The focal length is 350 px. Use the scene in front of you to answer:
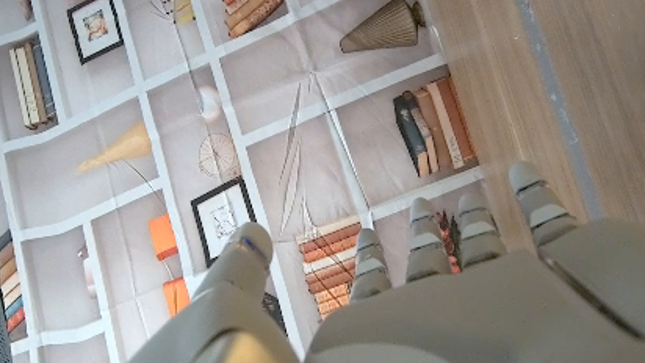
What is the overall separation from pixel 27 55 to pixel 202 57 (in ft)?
1.149

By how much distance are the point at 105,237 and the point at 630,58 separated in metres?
0.681

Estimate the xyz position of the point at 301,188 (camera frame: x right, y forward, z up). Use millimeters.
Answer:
(-29, 527, -11)

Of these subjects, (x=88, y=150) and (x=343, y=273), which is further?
(x=88, y=150)

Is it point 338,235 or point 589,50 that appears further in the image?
point 338,235

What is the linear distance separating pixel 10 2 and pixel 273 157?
59.5cm

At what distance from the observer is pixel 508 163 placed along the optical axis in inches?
14.26

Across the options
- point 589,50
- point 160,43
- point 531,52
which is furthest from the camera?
point 160,43

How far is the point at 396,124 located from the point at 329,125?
101 mm

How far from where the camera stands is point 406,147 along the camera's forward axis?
19.72 inches

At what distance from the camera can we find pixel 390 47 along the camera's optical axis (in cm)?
52.3

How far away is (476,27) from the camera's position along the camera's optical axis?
0.347 metres

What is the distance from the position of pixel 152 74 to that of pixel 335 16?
318mm

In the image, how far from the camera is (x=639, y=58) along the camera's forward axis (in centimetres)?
15.2

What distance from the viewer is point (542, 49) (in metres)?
0.235

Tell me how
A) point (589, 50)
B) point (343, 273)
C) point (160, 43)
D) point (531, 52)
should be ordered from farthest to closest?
point (160, 43) → point (343, 273) → point (531, 52) → point (589, 50)

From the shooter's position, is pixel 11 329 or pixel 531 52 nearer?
pixel 531 52

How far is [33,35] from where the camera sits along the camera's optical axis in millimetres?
692

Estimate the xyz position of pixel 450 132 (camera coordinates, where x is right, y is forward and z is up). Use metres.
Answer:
(0.187, 0.490, 0.065)

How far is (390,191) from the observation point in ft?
1.637

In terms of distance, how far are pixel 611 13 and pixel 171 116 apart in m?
0.580

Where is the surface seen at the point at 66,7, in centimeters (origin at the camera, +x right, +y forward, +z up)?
(-45.3, 68.0, 28.5)

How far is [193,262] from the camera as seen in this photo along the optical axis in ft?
1.814
